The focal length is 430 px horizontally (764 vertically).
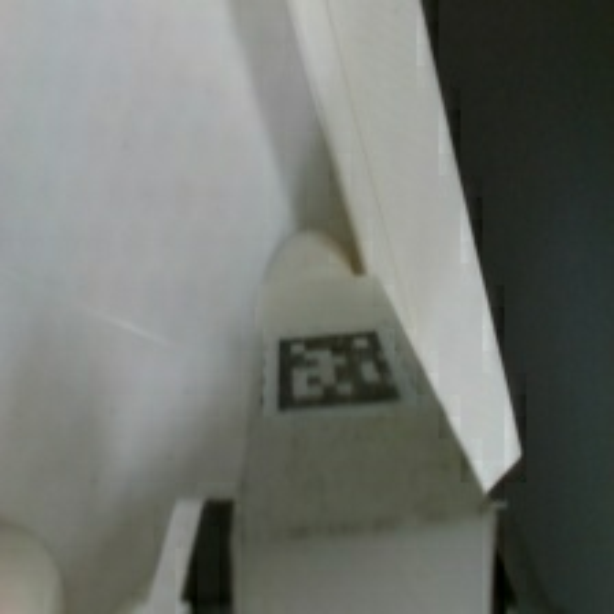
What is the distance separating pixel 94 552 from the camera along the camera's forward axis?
0.473ft

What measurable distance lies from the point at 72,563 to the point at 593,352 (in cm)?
18.6

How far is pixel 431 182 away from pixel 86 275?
10.0 cm

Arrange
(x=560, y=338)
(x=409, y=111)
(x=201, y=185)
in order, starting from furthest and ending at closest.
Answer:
1. (x=560, y=338)
2. (x=201, y=185)
3. (x=409, y=111)

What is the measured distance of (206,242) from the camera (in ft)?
0.432

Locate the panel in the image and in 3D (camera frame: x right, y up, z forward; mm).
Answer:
(111, 275), at (-60, 5, 130)

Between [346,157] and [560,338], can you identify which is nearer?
[346,157]

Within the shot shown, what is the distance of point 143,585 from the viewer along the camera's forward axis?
0.482 feet

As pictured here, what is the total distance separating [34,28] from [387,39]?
0.095 metres

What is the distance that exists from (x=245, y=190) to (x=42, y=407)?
74 mm

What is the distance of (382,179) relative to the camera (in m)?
0.109

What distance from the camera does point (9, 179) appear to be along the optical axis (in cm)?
12.3

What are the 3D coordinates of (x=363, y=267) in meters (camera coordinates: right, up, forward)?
(0.014, 0.005, 0.114)

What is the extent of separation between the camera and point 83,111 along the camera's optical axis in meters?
0.122

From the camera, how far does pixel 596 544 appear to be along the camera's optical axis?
171 millimetres

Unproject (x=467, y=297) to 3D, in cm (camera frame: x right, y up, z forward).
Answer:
(4.2, 0.1, 11.7)

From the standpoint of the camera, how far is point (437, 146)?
0.109 m

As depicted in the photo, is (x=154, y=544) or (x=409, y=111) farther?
(x=154, y=544)

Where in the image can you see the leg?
[335, 412]
